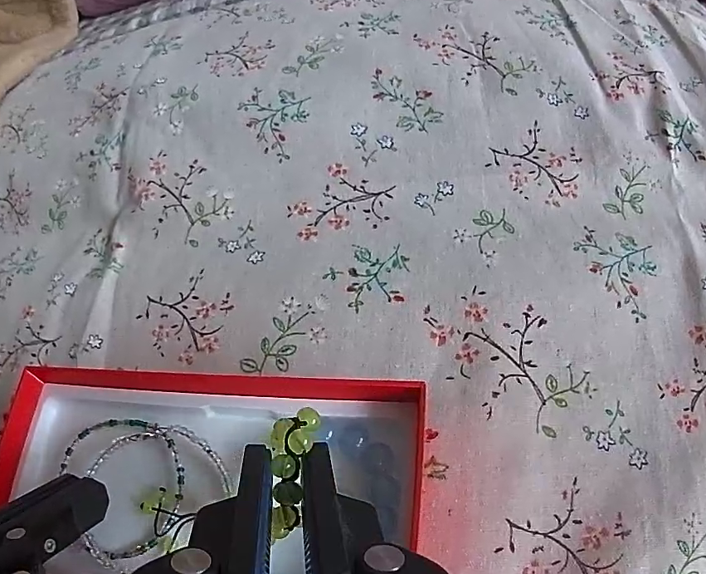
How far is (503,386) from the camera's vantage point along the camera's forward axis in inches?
8.60

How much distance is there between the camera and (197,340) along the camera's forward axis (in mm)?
255

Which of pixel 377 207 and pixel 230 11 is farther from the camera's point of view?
pixel 230 11

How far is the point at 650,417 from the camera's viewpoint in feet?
0.65

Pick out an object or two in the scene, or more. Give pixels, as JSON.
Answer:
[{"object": "green bead bracelet", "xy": [290, 435]}]

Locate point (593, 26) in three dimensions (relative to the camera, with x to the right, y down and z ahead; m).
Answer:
(0.180, -0.192, 0.310)

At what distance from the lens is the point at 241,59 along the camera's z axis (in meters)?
0.34

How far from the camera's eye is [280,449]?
12.6 centimetres

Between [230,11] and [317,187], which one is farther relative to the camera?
[230,11]

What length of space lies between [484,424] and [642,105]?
0.728 ft

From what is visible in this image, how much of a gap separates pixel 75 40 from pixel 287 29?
308 millimetres

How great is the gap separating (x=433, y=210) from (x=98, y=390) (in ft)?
0.63

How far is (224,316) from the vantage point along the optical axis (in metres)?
0.26

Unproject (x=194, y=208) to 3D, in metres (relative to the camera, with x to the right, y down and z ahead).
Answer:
(-0.095, -0.049, 0.299)

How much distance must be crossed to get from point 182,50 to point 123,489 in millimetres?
326

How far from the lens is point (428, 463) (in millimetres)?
208

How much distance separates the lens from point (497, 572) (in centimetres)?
17.5
